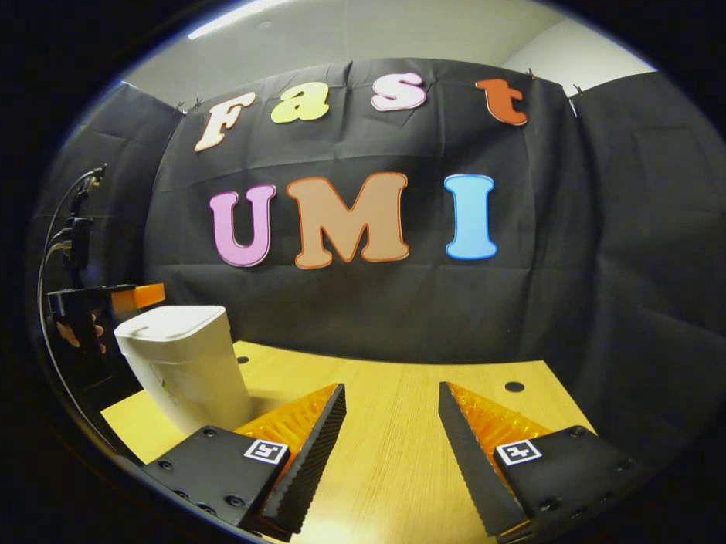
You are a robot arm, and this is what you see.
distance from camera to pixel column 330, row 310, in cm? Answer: 80.1 cm
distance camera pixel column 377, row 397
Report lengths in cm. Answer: 56.0 cm
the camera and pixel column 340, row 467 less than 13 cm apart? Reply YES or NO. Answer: NO
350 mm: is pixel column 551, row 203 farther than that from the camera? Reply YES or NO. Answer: YES
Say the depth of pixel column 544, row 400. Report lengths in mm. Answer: 428 mm
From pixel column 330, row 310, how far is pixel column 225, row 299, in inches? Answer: 16.3 in
